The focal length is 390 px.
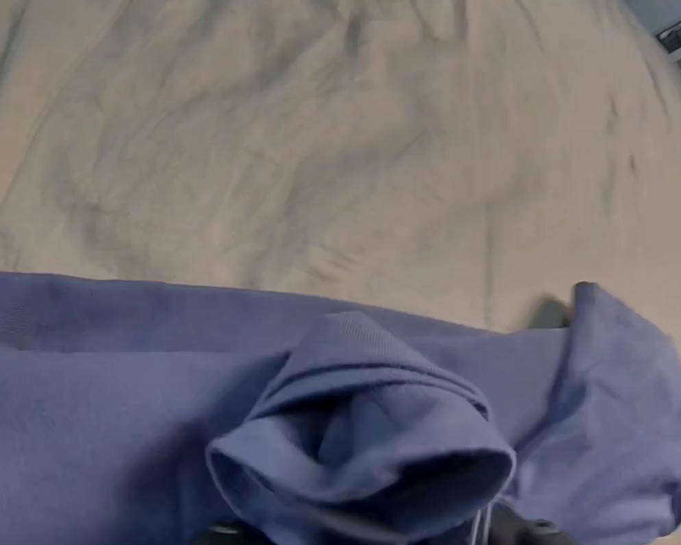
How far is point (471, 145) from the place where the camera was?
0.636 ft

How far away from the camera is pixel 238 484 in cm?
7.7

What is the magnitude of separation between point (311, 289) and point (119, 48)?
0.423 ft

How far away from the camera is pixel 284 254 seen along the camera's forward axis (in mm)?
137

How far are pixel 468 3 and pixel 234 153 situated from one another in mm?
236

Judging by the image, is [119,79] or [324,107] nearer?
[119,79]

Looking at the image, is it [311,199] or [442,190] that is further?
[442,190]

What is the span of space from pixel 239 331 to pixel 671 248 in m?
0.422

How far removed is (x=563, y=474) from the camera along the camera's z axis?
0.436 ft

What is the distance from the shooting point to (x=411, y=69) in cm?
19.1

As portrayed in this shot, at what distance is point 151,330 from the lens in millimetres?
111

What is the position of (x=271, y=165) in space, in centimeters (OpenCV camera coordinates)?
(-2.6, -4.1, 14.4)

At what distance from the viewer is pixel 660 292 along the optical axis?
27.0cm

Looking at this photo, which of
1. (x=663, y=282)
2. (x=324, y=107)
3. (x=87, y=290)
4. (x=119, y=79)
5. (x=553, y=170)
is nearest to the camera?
(x=87, y=290)

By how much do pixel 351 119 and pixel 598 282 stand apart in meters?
0.187

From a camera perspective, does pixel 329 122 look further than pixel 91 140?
Yes

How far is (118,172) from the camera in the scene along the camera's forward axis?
0.120 metres

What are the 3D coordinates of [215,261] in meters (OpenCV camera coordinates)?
(-0.042, -0.004, 0.128)

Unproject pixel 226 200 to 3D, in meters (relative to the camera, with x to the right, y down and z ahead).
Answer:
(-0.040, -0.026, 0.135)

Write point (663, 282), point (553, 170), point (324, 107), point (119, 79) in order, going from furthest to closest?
1. point (663, 282)
2. point (553, 170)
3. point (324, 107)
4. point (119, 79)

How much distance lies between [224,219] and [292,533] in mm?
101

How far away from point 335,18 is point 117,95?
11.5cm

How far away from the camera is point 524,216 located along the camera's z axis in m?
0.198
